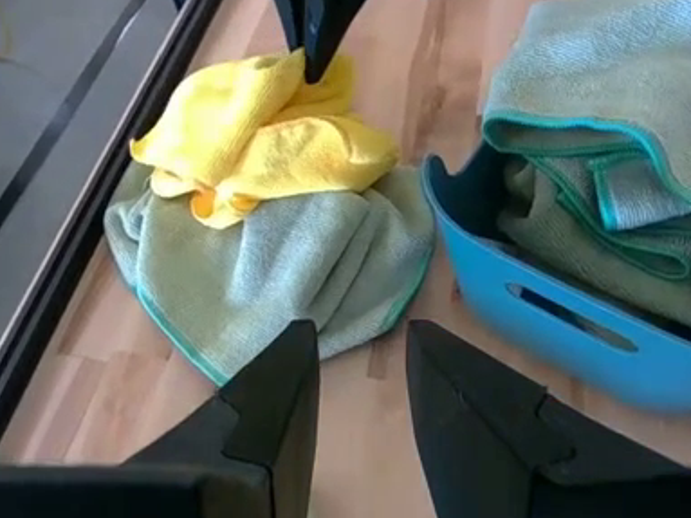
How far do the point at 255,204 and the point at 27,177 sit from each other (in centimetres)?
176.6

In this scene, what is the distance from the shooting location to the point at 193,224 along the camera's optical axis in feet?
1.322

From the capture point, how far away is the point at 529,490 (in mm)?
61

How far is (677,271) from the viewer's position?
314mm

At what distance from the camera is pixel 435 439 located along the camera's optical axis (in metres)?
0.089

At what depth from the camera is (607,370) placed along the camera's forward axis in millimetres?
293

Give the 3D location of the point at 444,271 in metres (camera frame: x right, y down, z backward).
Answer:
(0.065, 0.008, -0.393)

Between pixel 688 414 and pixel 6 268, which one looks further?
pixel 6 268

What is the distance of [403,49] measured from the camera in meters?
0.515

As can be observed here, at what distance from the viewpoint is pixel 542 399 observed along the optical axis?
0.075 meters

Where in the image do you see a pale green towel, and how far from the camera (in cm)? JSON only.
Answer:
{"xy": [271, 255], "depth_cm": 37.7}

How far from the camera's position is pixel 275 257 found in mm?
376

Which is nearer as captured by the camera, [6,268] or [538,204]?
[538,204]

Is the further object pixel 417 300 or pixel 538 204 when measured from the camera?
pixel 417 300

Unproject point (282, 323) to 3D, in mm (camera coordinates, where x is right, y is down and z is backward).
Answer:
(-38, 39, -351)

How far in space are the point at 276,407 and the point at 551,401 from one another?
3.4 centimetres

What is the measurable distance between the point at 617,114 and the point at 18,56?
2507mm

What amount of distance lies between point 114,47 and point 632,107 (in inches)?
87.65
